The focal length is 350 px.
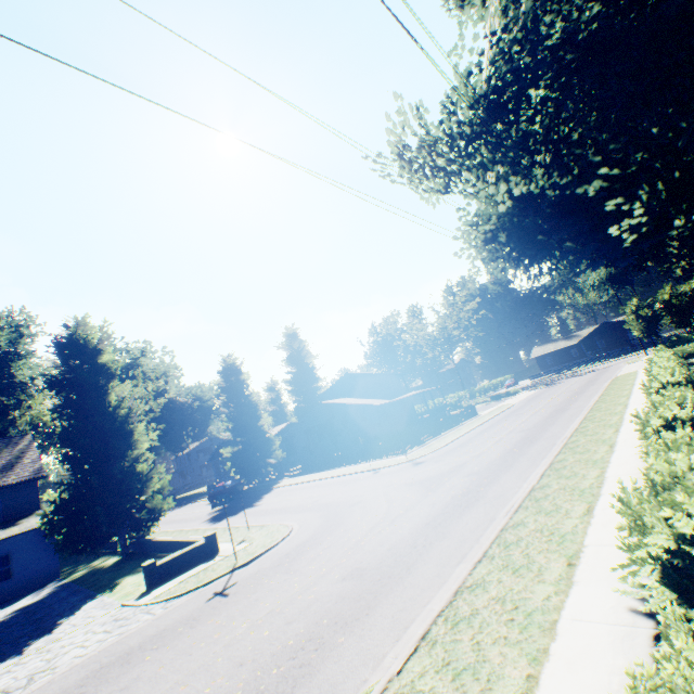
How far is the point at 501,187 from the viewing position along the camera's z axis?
43.5ft

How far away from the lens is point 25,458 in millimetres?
28188

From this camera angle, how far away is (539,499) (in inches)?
385

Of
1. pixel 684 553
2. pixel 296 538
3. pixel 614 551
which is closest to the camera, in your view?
pixel 684 553

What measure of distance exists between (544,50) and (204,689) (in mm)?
17484

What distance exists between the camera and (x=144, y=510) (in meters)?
21.1

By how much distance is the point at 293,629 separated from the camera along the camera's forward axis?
7398 millimetres

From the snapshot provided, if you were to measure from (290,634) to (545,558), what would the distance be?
5.43 m

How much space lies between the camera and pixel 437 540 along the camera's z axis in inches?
374

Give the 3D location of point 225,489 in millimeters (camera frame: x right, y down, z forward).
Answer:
(-12568, 14691, 35750)

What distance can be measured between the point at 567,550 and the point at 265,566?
9.45 meters

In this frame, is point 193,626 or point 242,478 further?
point 242,478

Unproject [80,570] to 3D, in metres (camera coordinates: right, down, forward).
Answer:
(-17.02, 14.32, 22.19)

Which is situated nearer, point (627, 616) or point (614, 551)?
point (627, 616)

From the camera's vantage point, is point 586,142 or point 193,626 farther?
point 586,142

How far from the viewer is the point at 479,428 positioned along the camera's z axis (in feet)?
91.2

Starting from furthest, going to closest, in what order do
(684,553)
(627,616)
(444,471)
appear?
(444,471), (627,616), (684,553)

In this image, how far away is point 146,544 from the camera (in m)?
20.7

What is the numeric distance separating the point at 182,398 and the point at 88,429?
46.0 metres

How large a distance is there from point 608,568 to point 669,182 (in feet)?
33.0

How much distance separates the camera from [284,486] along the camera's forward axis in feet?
103

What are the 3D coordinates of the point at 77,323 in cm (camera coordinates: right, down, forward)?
(-1888, -163, 2431)

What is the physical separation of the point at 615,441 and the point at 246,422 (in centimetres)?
3560
